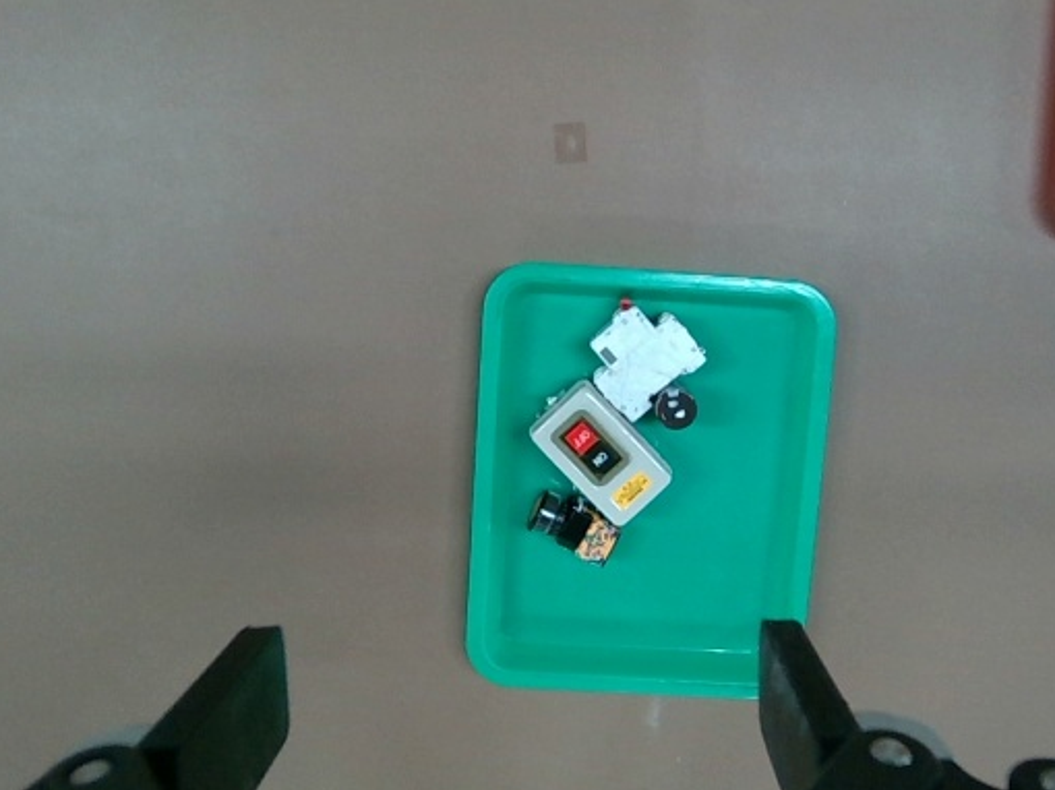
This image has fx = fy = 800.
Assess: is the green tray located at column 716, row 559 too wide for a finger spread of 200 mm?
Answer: Yes.
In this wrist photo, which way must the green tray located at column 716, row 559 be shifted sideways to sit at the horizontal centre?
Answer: Left.
